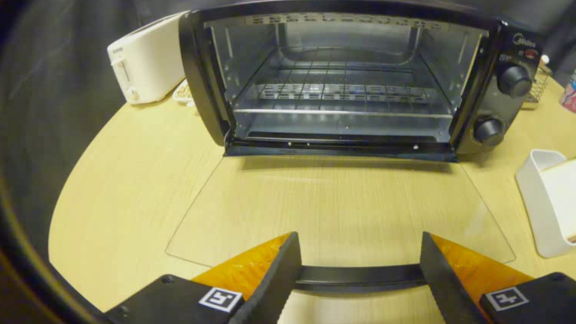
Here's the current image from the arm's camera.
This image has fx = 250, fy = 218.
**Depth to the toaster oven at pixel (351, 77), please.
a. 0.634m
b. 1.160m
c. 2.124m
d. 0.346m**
d

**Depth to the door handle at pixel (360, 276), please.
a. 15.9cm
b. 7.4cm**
a

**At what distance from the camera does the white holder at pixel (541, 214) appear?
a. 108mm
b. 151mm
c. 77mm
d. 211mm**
b

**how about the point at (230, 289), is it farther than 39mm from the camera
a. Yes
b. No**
a

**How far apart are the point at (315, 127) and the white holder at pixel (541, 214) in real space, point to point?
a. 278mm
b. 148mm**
a

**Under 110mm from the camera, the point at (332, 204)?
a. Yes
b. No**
b

